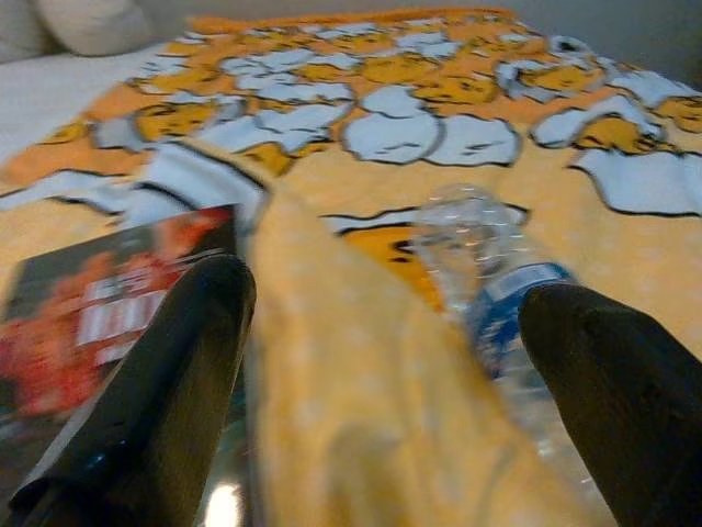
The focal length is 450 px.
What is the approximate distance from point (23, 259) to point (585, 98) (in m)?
0.57

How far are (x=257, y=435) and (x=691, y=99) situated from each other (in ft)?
1.95

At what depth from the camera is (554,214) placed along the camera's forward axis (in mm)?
317

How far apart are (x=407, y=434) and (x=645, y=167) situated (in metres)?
0.33

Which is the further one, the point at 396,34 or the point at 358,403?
the point at 396,34

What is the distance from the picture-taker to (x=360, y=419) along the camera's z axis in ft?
0.57

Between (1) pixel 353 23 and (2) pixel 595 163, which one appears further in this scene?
(1) pixel 353 23

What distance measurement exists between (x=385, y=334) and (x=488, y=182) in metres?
0.21

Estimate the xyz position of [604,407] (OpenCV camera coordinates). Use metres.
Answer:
(0.042, 0.024, 0.073)

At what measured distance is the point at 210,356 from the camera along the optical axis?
0.07 meters

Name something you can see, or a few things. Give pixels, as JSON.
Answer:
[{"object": "clear plastic bottle", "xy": [494, 290]}]

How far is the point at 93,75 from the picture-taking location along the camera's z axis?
2.685 feet

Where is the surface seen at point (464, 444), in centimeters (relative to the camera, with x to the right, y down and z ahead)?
(4.4, 7.1, 17.1)

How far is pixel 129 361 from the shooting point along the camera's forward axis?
66 millimetres

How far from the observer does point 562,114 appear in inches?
18.81

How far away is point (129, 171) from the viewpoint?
442 mm

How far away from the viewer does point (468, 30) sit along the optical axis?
861 mm

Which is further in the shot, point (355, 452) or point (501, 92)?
point (501, 92)
